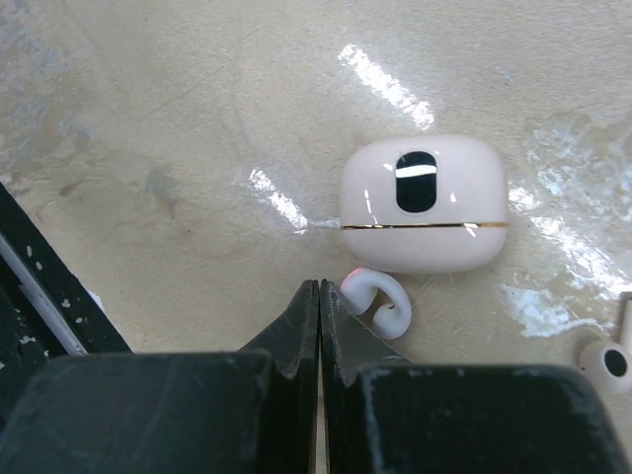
Which would the camera see as farther away: the beige case at pixel (459, 234) or the white earbud at pixel (391, 320)? Use a full sentence.
Of the pair the beige case at pixel (459, 234) and the white earbud at pixel (391, 320), the one farther out is the white earbud.
Judging by the image, how wide do you think the beige case at pixel (459, 234) is, in centimetres? Use a full sentence.
The real width of the beige case at pixel (459, 234) is roughly 5.1 cm.
